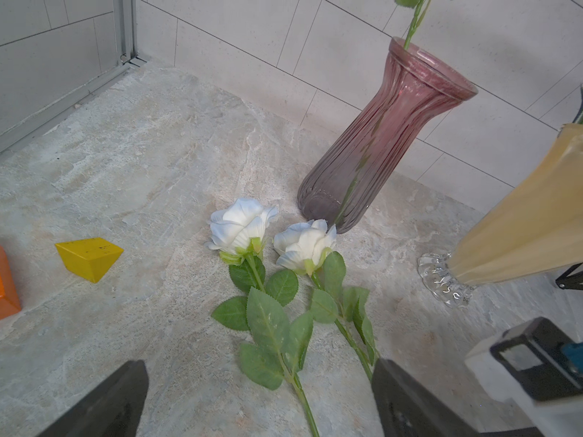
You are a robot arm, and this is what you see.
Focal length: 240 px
The camera's distance to point <124, 109> comes out to 35.1 cm.
The distance from the camera to point <318, 310> exceeds that to point <274, 385> by 6.1 cm.
The additional distance from the camera to point <394, 88>, beyond point <53, 309>, is 9.4 cm.
Point <83, 173> sits 26.0 cm from the camera.
Point <204, 408> sits 18.7 cm from the camera.
Point <83, 173> lies at a distance from point <274, 385> of about 30.1 cm.
